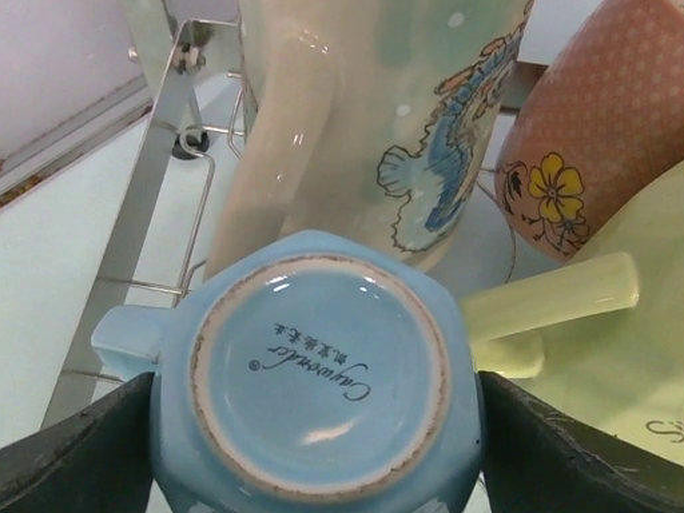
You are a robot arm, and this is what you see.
[request] A gripper starting at the camera moves straight at a fixed speed. Which of the fish drawing or the light blue cup at pixel column 321, row 366 takes less time to reach?
[reply] The light blue cup.
[request] If the fish drawing were knocked directly away from the pink dotted cup at pixel column 661, row 99, would it slide toward the left or right edge of the picture?
[reply] Left.
[request] Counting items across the picture from one side, which side, left or right, should you count from for the fish drawing to be counted before the light blue cup at pixel column 321, row 366?
[reply] Right.
[request] Once the picture is given a quarter turn to the left, is the pink dotted cup at pixel column 661, row 99 positioned higher or lower than the light blue cup at pixel column 321, row 366?
[reply] Higher.
[request] Cutting a taut straight cable from the camera to each object, which object, the fish drawing or the light blue cup at pixel column 321, row 366, gets the shorter cable?
[reply] The light blue cup.
